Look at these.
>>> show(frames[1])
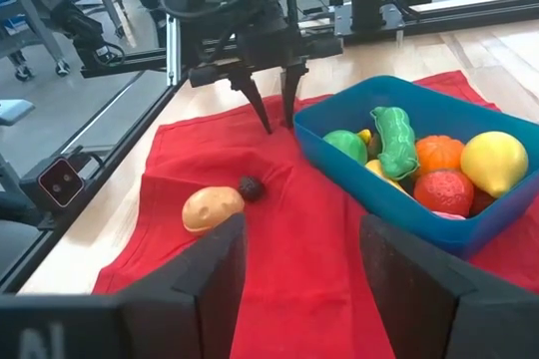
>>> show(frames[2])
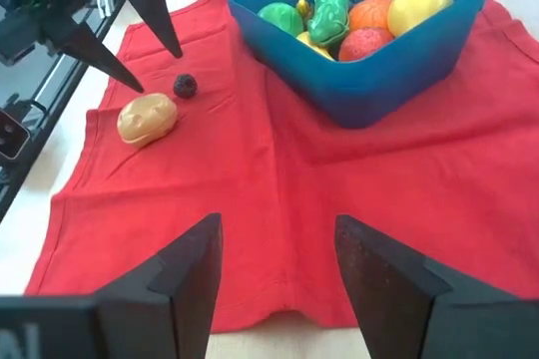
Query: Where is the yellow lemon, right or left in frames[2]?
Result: right
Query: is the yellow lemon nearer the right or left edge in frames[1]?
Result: right
